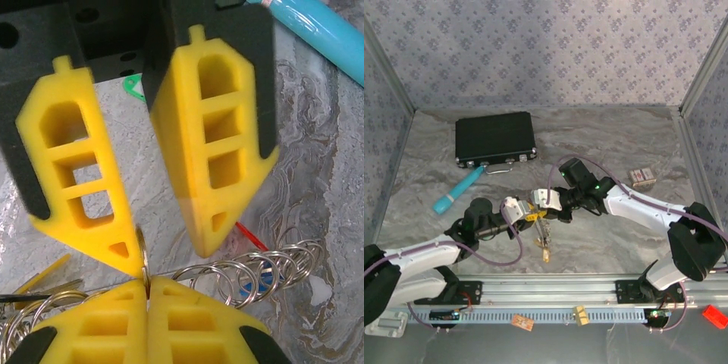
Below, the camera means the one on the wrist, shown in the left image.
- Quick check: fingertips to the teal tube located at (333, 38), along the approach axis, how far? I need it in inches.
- Roughly 9.9 inches ahead of the tips.
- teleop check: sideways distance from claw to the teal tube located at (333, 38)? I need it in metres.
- 0.187 metres to the right to line up with the teal tube located at (333, 38).
